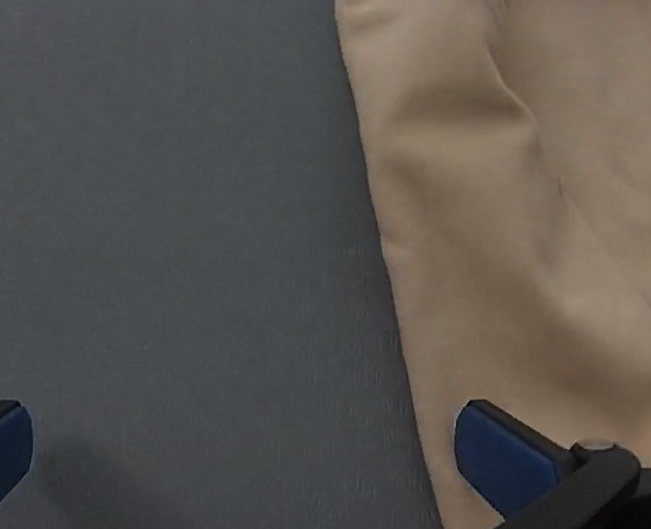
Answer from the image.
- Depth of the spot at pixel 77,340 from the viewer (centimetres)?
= 16.8
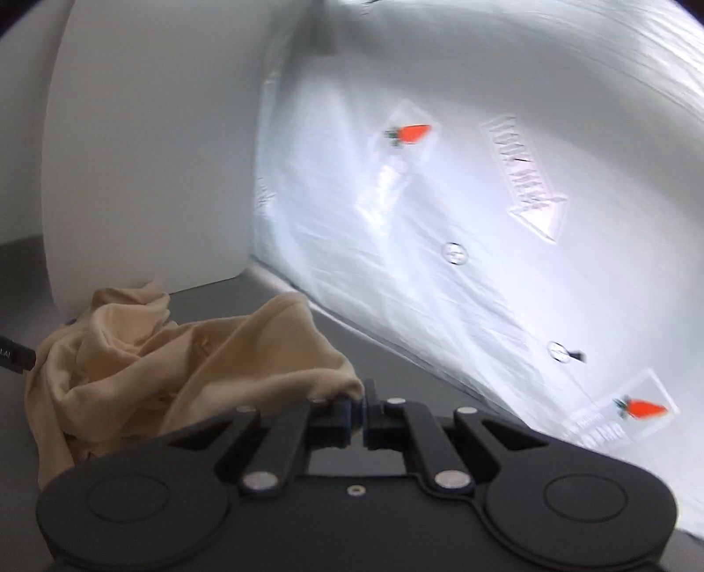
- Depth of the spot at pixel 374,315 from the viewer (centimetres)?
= 54.6
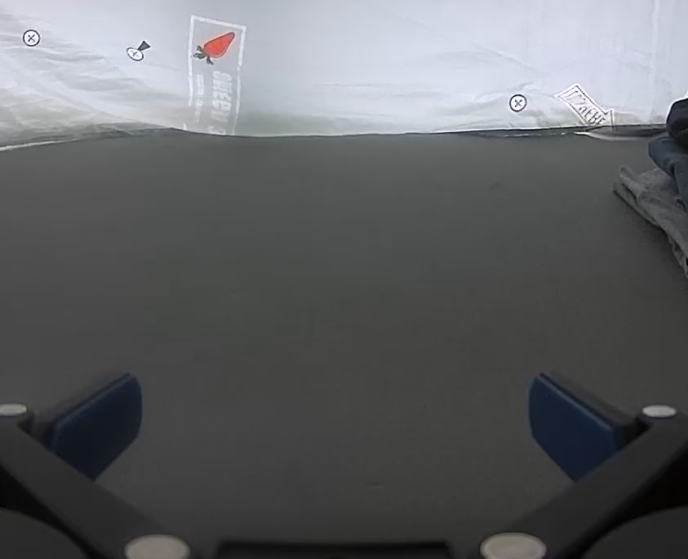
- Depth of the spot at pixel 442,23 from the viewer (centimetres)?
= 78.6
